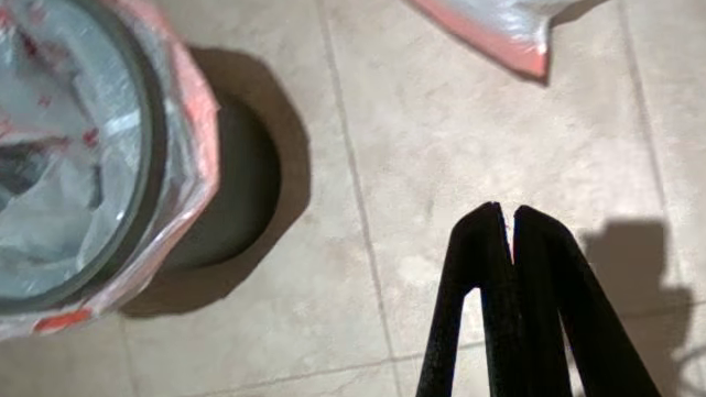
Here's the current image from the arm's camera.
Distance of the spot at pixel (653, 79) from the lens? Answer in inches. No need to be exact.
Answer:
26in.
Tell me the distance between the spot at pixel (653, 79) and the spot at pixel (376, 327). Answer in inches. No need to be exact.
Answer:
15in.
How much distance separates the camera from the spot at pixel (119, 328)? Answer in inches. No need to be exact.
Answer:
33in.
Depth of the spot at pixel (633, 232) from the viewer? Answer in inches. No need to be exact.
Answer:
26in.
